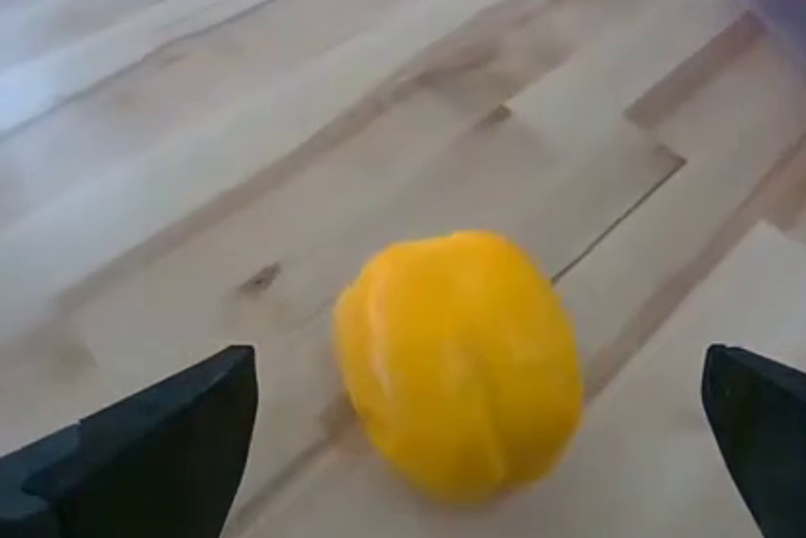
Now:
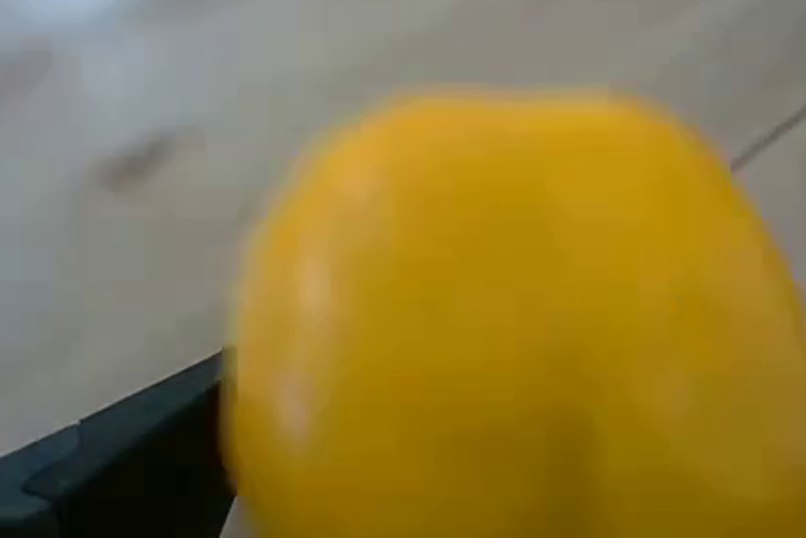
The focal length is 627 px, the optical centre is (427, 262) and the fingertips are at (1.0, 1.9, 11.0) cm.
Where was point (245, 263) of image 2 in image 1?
[335, 319]
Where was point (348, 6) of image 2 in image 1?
[367, 178]
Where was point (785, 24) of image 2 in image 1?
[608, 168]
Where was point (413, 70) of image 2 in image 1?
[406, 213]
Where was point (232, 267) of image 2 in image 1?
[322, 326]
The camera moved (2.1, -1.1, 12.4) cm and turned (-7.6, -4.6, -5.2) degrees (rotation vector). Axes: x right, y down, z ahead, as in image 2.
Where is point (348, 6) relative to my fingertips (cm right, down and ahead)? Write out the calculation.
Same point in image 1: (367, 178)
Lens distortion: small
With the camera's turn undone = (367, 178) rotated by (7.6, 4.6, 5.2) degrees = (428, 89)
Disparity in y = 89 - 6 = 83 px
Pixels from centre = 89 - 262 = -173 px
Depth = (focal length * move down - pixels from centre * move ahead) / disparity = (627 * (-1.1) - (-173) * 12.4) / 83 = (-689.7 - (-2145.2)) / 83 = 1455.5 / 83 = 17.5 cm
Right of the camera = (x - centre x) * depth / focal length = (348 - 427) * 17.5 / 627 = -2.2 cm
Down from the camera = (y - centre y) * depth / focal length = (6 - 262) * 17.5 / 627 = -7.1 cm
From the fingertips = (right, down, depth) - fingertips = (-2.2, -7.1, 17.5) - (1.0, 1.9, 11.0) = (-3.2, -9.0, 6.5) cm
Is that point where the fingertips would close? no
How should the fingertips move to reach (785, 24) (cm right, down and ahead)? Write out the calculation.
Same point in image 1: (608, 168)
Lens distortion: small
With the camera's turn undone = (608, 168) rotated by (7.6, 4.6, 5.2) degrees = (682, 97)
Disparity in x = 682 - 785 = -103 px
Pixels from centre = 682 - 427 = 255 px
Depth = (focal length * move right - pixels from centre * move ahead) / disparity = (627 * 2.1 - 255 * 12.4) / (-103) = (1316.7 - 3162) / (-103) = -1845.3 / (-103) = 17.9 cm
Right of the camera ≈ 10.4 cm
Down from the camera ≈ -6.9 cm
From the fingertips = (right, down, depth) - fingertips = (10.4, -6.9, 17.9) - (1.0, 1.9, 11.0) = (9.4, -8.8, 6.9) cm
Is that point where the fingertips would close? no
